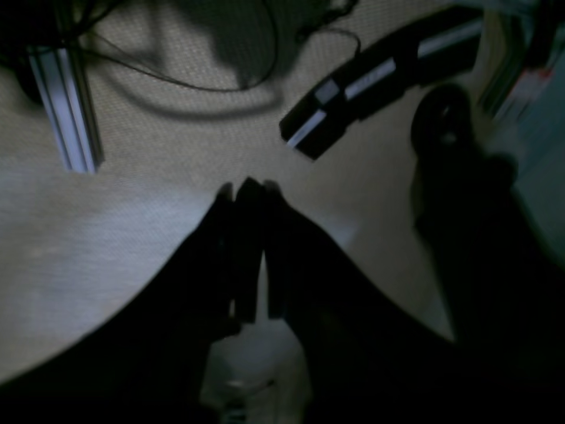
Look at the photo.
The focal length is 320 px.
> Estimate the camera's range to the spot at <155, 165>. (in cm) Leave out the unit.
67.2
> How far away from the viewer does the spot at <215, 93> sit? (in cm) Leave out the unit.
59.8
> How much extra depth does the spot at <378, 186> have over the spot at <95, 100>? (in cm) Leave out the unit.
24.4
